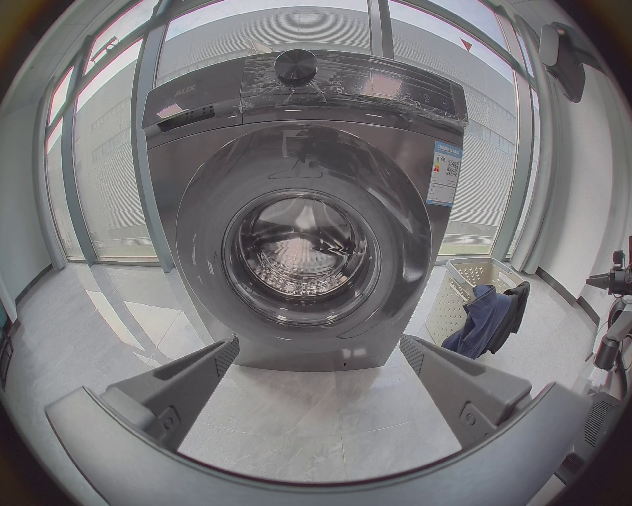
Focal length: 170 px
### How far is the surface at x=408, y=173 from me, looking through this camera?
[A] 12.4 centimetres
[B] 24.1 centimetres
[B]

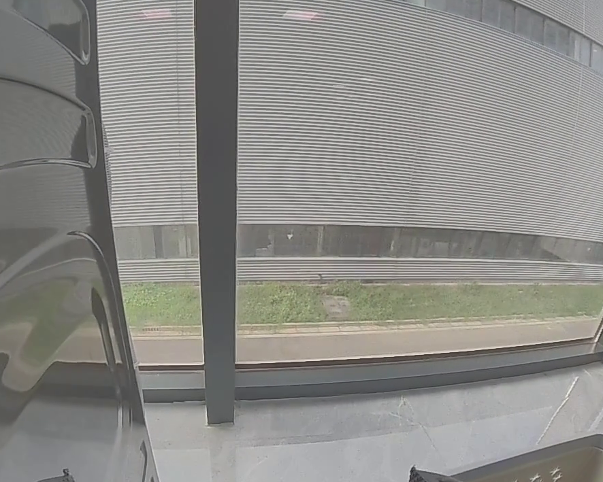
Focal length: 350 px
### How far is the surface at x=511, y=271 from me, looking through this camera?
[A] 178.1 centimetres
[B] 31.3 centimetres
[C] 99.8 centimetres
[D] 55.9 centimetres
[C]

